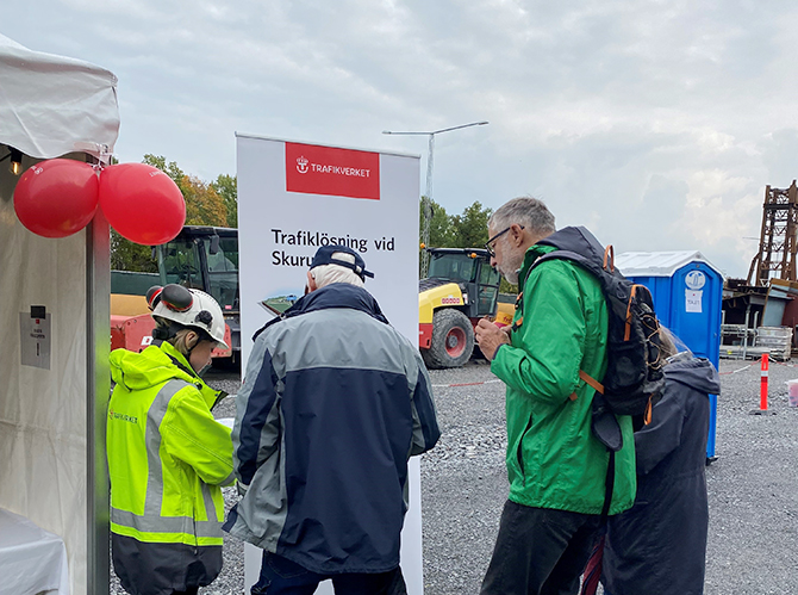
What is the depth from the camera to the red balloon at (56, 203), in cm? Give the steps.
Opposite edges: (13, 198), (98, 198)
Actual span parallel to the image plane ≈ 28.3 cm
Span in the image = 98 − 13 = 85 px
Focal length ≈ 640 px
Distance from the camera = focal length × actual span ÷ span in the image = 640 × 28.3 ÷ 85 = 213.1 cm
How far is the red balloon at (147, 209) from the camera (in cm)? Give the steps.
Opposite edges: (98, 203), (185, 203)
Actual span parallel to the image plane ≈ 30.2 cm
Span in the image = 185 − 98 = 87 px
Distance from the camera = focal length × actual span ÷ span in the image = 640 × 30.2 ÷ 87 = 222.2 cm
